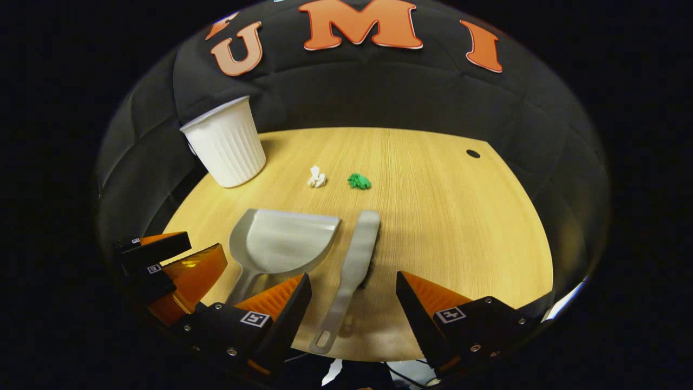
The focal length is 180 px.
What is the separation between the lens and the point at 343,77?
366 millimetres

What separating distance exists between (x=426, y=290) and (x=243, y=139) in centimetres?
44.5

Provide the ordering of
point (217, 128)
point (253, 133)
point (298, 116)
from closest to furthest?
point (217, 128) < point (253, 133) < point (298, 116)

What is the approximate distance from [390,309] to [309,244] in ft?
0.58

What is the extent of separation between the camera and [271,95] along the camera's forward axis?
17.12 inches

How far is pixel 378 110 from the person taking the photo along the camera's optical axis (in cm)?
46.0

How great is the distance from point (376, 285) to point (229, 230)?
0.31m

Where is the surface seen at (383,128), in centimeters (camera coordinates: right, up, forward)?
(12.1, 27.5, 54.0)

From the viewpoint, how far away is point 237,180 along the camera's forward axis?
385 mm

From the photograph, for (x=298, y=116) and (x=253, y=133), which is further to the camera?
(x=298, y=116)

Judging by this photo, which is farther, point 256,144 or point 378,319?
point 256,144

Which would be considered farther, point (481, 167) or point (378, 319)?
point (481, 167)

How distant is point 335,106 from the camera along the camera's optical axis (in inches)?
18.28

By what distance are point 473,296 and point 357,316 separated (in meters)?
0.18

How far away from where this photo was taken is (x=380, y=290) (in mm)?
216

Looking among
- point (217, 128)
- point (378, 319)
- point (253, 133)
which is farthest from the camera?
point (253, 133)

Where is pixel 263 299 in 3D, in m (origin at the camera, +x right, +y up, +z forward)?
(-0.060, -0.082, 0.094)

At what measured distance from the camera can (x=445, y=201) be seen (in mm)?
323

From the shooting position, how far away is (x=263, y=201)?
368mm

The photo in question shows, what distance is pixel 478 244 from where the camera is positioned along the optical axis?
0.24 m

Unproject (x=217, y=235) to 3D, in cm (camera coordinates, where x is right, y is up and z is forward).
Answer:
(-28.7, -9.0, 29.4)

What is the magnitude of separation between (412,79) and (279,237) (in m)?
0.54

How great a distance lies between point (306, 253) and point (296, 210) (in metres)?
0.11
